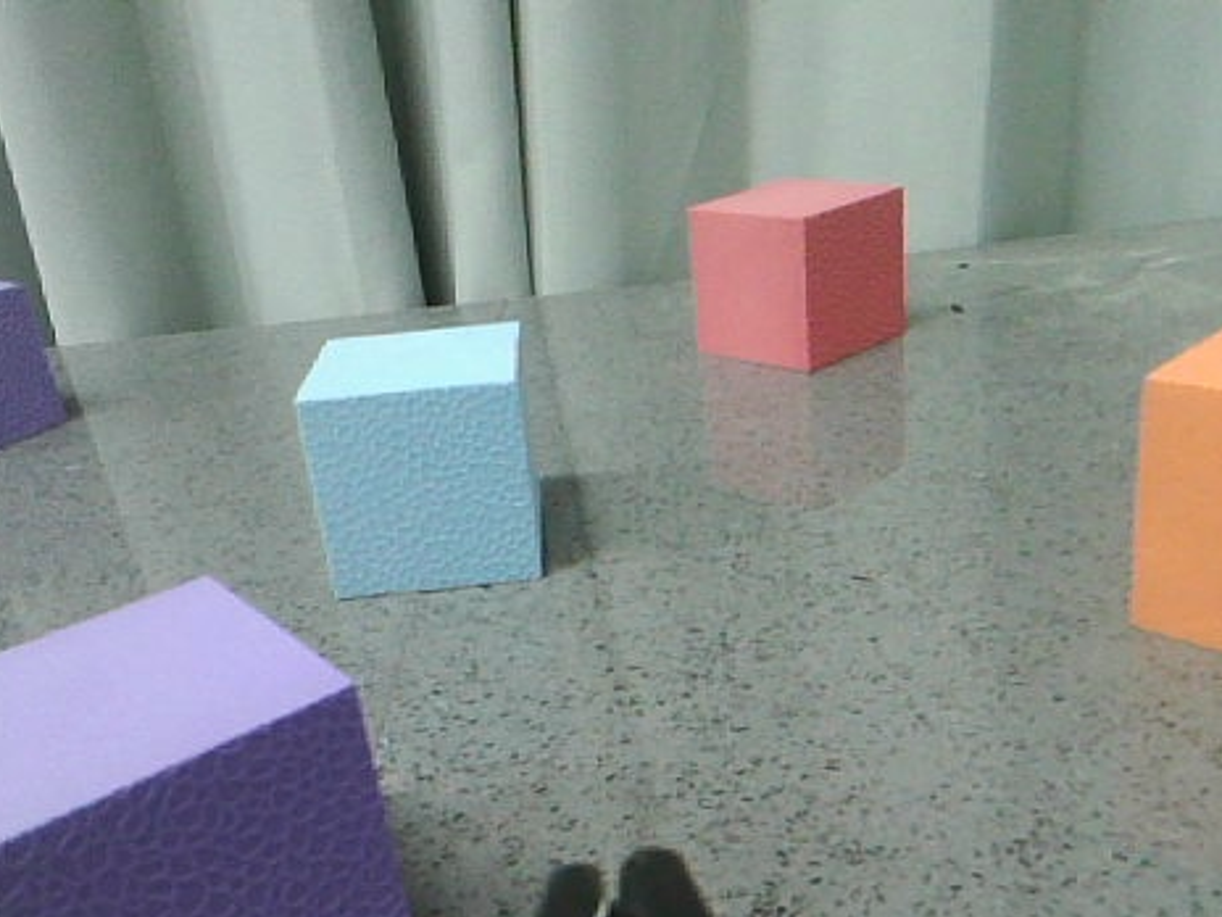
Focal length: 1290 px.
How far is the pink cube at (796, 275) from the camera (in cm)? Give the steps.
True span ≈ 8.5 cm
Edge pixels: (693, 275), (904, 275)
Span in pixels = 904 - 693 = 211 px
Depth = focal length × true span / span in pixels = 1290 × 8.5 / 211 = 52.0 cm
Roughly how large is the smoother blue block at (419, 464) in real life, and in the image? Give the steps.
True span ≈ 8.0 cm
Edge pixels: (404, 332), (433, 588)
Span in pixels = √((433 - 404)² + (588 - 332)²) = 258 px
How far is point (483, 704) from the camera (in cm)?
31.3
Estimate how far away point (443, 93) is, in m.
0.63
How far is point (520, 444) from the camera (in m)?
0.35
